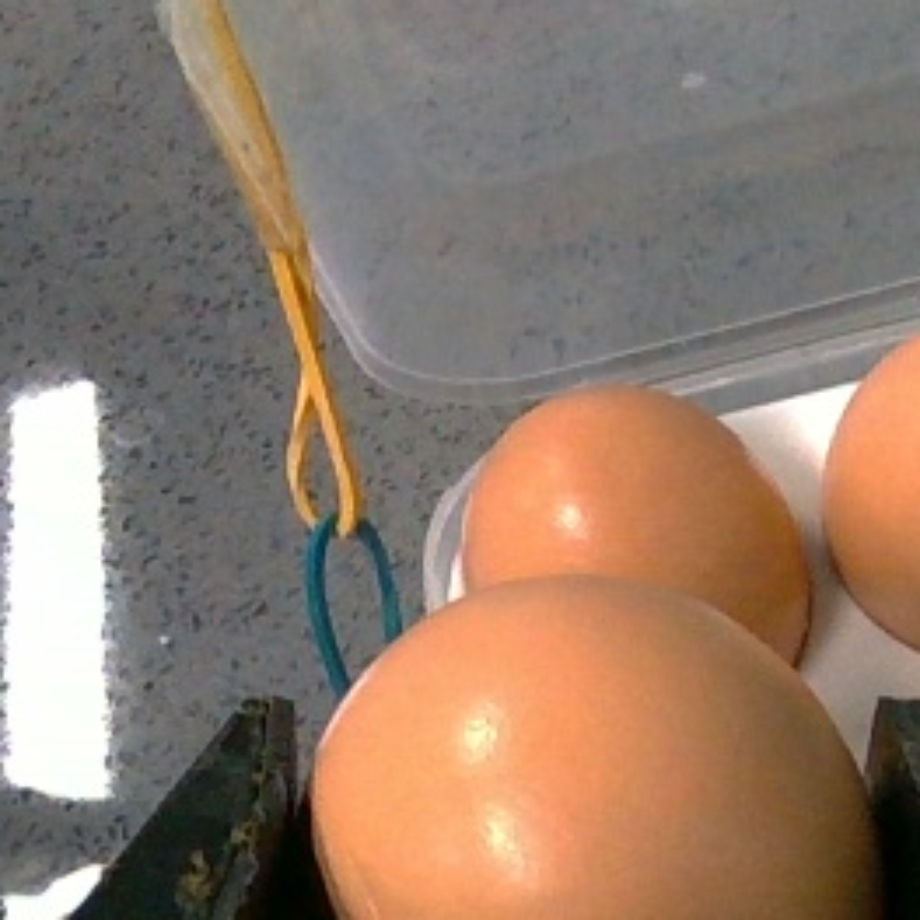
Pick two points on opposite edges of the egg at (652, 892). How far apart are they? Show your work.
Physical size ≈ 3.5 cm
Edge pixels: (320, 892), (876, 892)
Size in pixels = 876 − 320 = 556 px
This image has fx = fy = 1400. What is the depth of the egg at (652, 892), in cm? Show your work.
Distance from the camera = focal length × physical size / size in pixels = 1400 × 3.5 / 556 = 8.8 cm
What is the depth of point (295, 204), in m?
0.152
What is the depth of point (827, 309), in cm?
18.8
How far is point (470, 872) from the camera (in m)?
0.083
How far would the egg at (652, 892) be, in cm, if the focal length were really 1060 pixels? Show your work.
Distance from the camera = focal length × physical size / size in pixels = 1060 × 3.5 / 556 = 6.7 cm
